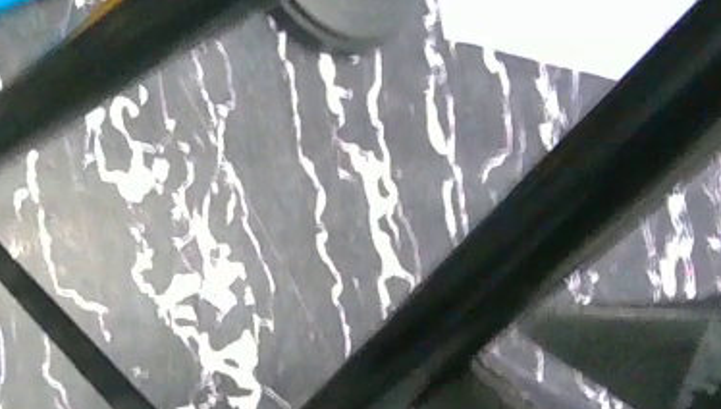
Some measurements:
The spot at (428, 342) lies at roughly 0.12 m from the camera.
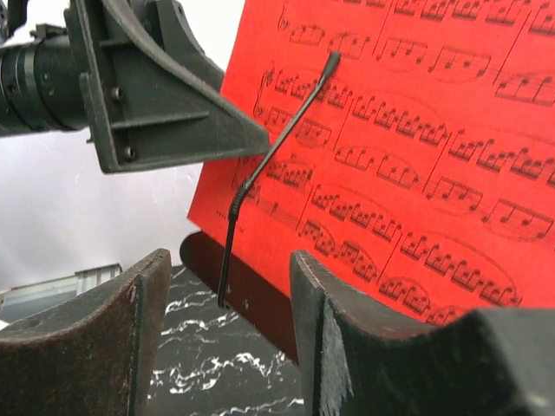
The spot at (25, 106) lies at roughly 0.22 m from the camera.
